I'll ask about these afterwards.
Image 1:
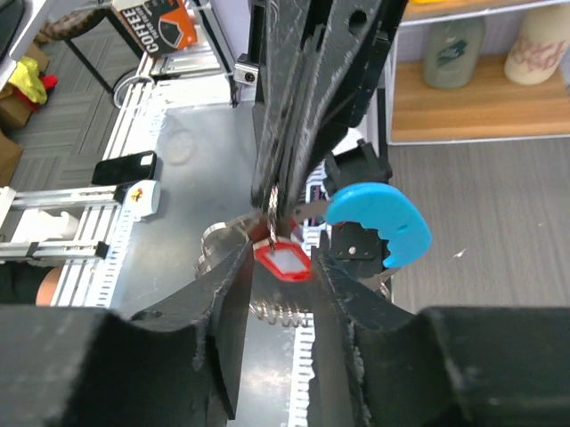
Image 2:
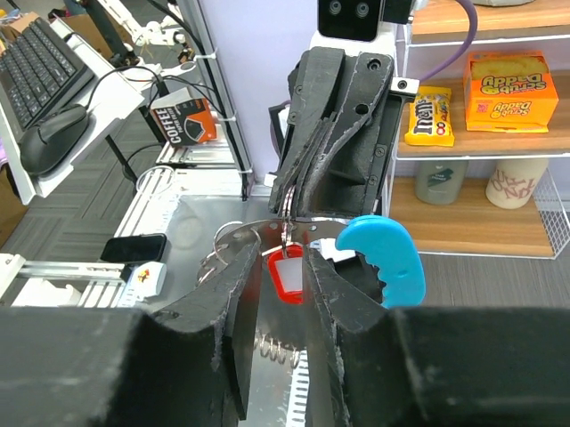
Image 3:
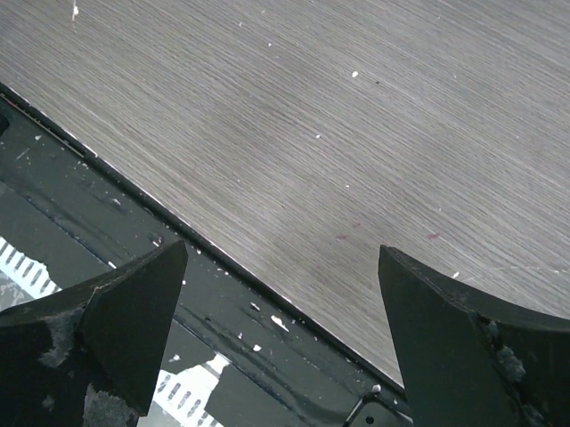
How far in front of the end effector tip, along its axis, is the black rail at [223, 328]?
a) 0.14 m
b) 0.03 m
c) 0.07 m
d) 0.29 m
b
